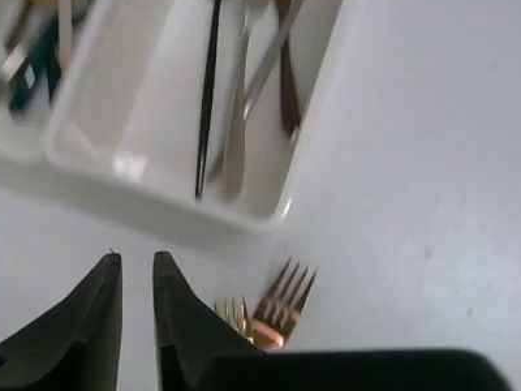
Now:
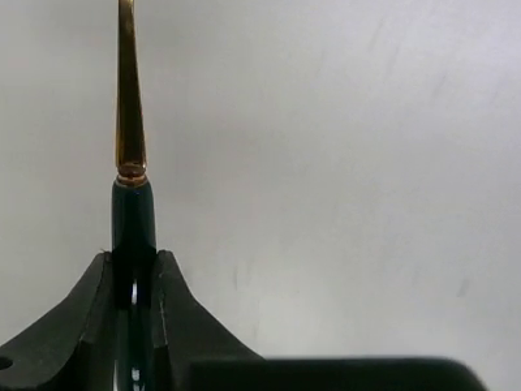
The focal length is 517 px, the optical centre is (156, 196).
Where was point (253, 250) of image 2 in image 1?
out of view
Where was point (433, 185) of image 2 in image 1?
out of view
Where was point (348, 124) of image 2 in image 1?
out of view
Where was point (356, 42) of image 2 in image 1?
out of view
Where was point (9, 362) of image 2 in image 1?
on the gripper
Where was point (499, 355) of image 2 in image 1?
out of view
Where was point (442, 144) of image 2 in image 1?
out of view
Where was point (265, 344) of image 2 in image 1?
out of view
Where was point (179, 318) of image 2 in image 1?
on the gripper
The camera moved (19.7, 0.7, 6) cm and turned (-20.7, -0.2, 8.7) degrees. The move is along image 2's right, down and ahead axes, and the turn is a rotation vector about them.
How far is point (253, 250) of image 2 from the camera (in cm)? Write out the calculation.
In image 1: out of view, so can't triangulate
Estimated depth ≈ 25.7 cm
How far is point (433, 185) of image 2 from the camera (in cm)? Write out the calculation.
In image 1: out of view, so can't triangulate
Estimated depth ≈ 23.2 cm
